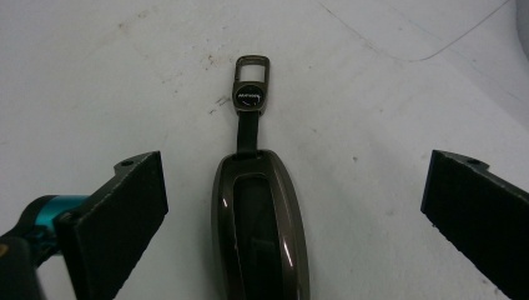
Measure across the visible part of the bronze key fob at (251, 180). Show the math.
Actual size ≈ 3.6 cm
Opposite edges: (213, 187), (288, 175)
Size in the image = √((288 − 213)² + (187 − 175)²) = 76 px
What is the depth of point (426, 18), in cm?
18.1
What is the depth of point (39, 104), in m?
0.163
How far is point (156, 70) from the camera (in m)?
0.169
